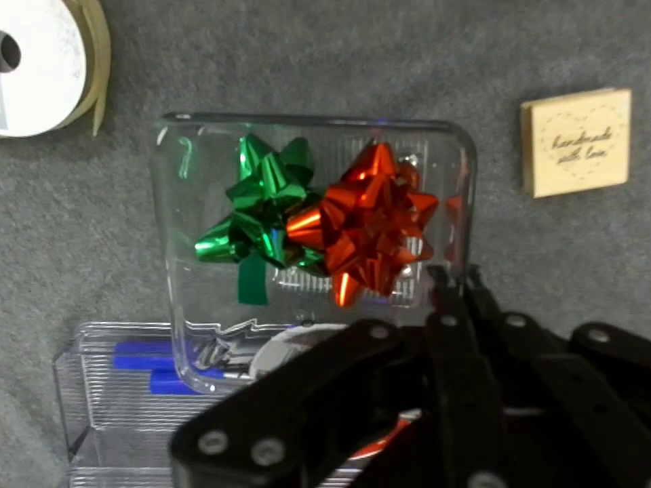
For a 3 centimetres opening, is the small tan box narrow enough? Reply YES or NO.
NO

Identify whichever of the green bow and the small tan box lies farther from the camera.
The small tan box

Based on this photo, what's the distance between the small tan box seen at [578, 145] and the green bow seen at [272, 183]? Roughly is fine. Don't use digits.
Seventeen centimetres

